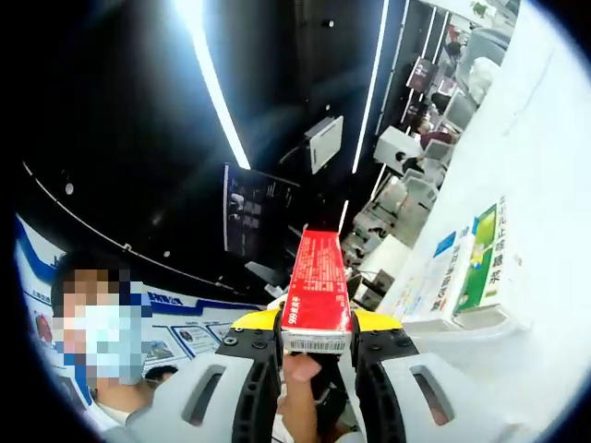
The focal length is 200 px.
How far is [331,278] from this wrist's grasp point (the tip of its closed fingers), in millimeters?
19

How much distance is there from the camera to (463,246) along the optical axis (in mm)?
156

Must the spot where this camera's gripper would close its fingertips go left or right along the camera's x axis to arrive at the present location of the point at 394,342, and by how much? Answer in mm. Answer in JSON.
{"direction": "right", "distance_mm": 23}

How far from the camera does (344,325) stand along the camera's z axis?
3.53 inches

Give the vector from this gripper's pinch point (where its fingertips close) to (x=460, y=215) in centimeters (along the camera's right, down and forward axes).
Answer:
(32.2, -7.7, 23.1)

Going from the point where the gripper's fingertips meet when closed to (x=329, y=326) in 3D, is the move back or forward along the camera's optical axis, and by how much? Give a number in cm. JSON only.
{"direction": "back", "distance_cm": 4.0}

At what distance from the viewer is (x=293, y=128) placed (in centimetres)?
287.6

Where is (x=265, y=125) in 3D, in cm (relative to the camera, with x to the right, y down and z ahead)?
(-69.3, -140.0, 245.5)

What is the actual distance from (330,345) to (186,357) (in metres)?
2.19

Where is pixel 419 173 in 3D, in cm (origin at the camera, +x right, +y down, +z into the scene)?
(153.4, -75.9, 250.0)

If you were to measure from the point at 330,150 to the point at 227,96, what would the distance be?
99.18 inches

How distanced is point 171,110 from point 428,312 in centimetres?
237.6

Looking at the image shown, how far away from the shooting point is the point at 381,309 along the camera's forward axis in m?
0.50

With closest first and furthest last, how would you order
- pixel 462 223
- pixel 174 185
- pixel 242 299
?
pixel 462 223, pixel 174 185, pixel 242 299

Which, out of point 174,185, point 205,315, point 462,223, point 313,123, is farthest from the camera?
point 313,123

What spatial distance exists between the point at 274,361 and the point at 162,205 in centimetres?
267.4

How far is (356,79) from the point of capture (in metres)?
3.09

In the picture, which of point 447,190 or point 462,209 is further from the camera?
point 447,190

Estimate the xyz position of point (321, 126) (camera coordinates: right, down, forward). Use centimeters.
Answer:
(13.3, -179.9, 327.4)

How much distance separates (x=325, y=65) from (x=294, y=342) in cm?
349.0

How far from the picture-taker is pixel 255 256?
1.15m

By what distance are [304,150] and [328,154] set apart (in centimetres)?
69.7

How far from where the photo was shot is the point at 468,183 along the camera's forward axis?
0.39m

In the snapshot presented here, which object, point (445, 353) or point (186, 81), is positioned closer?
point (445, 353)

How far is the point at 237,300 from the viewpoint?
4.21 m

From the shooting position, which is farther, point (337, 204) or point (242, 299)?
point (337, 204)

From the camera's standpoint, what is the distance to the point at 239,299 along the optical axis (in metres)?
4.33
